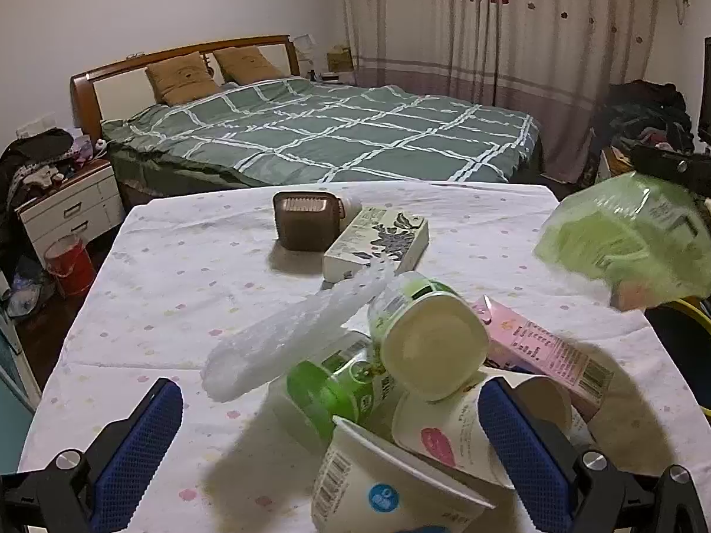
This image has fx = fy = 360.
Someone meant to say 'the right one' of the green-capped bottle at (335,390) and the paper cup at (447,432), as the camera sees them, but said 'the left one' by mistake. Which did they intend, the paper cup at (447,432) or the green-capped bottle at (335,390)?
The paper cup.

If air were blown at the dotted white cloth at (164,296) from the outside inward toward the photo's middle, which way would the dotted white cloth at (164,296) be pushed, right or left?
Right.

